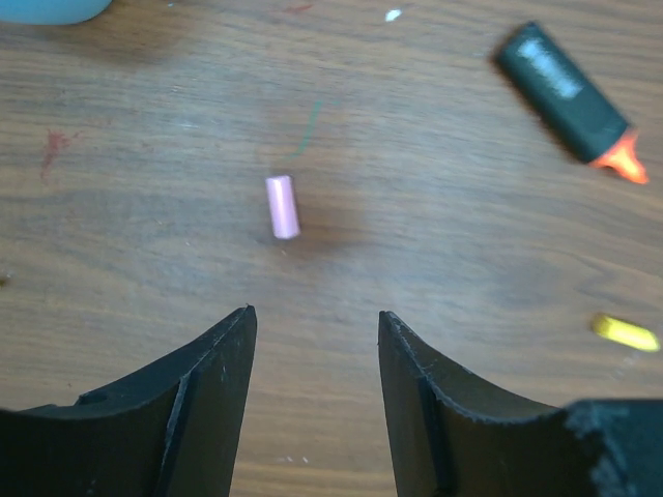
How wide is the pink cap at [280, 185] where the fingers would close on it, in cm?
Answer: 1.2 cm
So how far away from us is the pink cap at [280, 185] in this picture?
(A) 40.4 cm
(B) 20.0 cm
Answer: B
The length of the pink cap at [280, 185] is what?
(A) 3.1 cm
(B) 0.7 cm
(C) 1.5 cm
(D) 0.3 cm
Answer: A
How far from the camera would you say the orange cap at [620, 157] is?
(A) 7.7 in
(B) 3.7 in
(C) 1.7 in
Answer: A
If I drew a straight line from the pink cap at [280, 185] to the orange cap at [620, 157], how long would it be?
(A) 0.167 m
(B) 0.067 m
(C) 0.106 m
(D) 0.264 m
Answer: A
